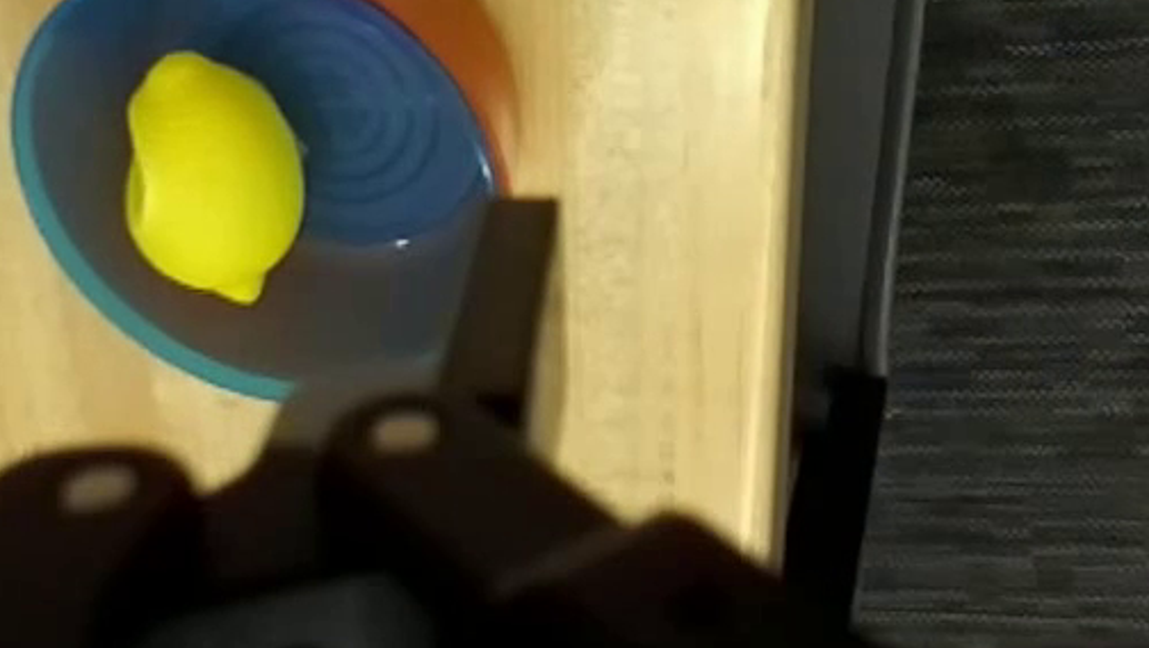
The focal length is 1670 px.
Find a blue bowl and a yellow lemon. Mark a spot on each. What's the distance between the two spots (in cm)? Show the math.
Blue bowl: at (354, 306), depth ≈ 40.1 cm
Yellow lemon: at (213, 174), depth ≈ 37.7 cm
Difference across the image ≈ 4.3 cm
Depth difference = 40.1 - 37.7 = 2.4 cm
Total distance = √(difference across the image² + depth difference²) = √(4.3² + 2.4²) = 4.9 cm
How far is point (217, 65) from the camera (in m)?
0.389
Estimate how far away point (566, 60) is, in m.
0.409
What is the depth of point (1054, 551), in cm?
178.0
